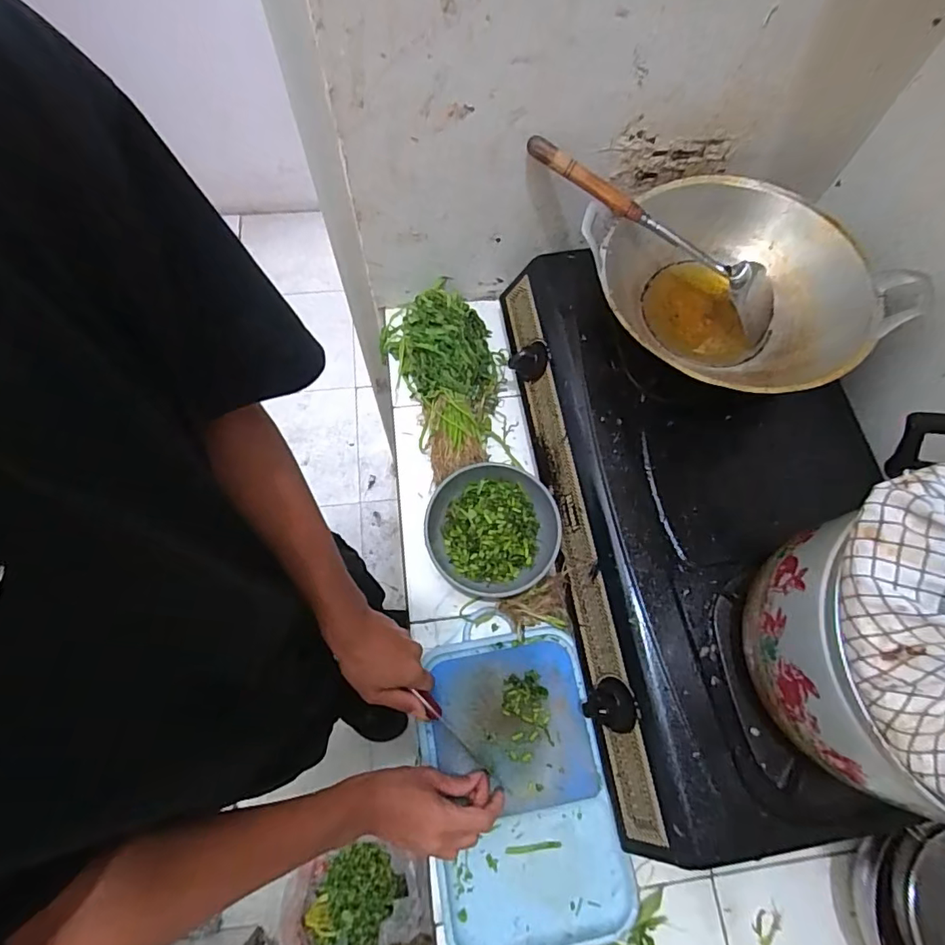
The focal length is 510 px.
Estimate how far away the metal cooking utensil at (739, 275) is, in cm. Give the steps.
Opposite edges: (536, 135), (766, 339)
Actual size ~ 34.4 cm
Size in pixels = sqrt((766 - 536)**2 + (339 - 135)**2) = 307 px
Distance from the camera = focal length * actual size / size in pixels = 510 * 34.4 / 307 = 57.1 cm
